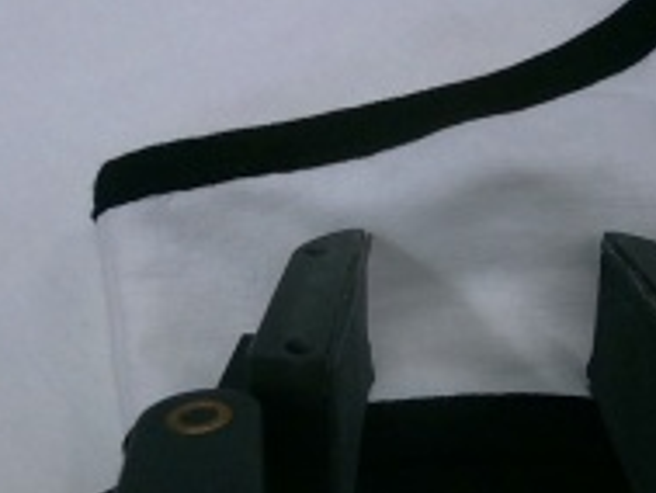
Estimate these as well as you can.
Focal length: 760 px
Depth-wise, of the surface at x=650, y=414 and the surface at x=116, y=369, the nearer is the surface at x=650, y=414.
The segment joining the surface at x=116, y=369 and the surface at x=650, y=414 has a length of 7.5 cm.
Comparing the surface at x=67, y=303 with the surface at x=491, y=456, the nearer to the camera is the surface at x=491, y=456.
